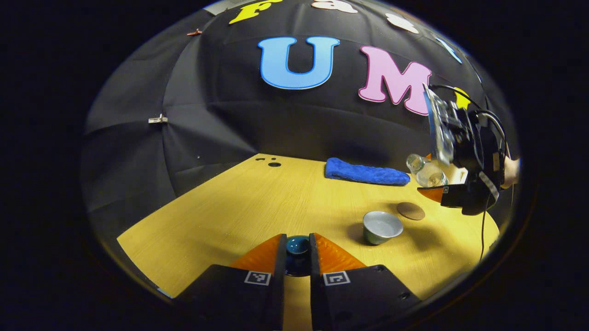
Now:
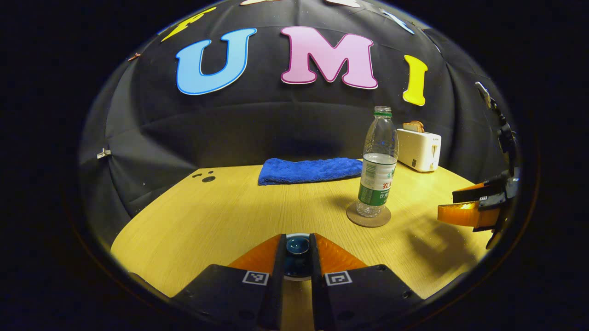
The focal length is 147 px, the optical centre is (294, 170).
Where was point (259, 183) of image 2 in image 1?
[326, 176]
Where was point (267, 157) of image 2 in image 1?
[327, 156]
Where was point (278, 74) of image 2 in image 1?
[355, 88]
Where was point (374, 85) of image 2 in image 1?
[427, 113]
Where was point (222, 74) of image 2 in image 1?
[309, 76]
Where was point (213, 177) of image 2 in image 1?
[278, 164]
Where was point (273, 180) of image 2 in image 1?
[339, 176]
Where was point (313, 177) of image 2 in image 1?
[370, 179]
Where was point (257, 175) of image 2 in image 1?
[322, 169]
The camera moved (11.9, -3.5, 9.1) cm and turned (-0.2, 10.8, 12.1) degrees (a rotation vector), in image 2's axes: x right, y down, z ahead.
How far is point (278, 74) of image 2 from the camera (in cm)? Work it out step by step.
Same point in image 1: (355, 88)
Lens distortion: too large to triangulate
Depth by eye ≈ 37.1 cm
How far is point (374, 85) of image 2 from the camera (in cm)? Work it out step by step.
Same point in image 1: (427, 113)
Lens distortion: too large to triangulate
Depth by eye ≈ 38.4 cm
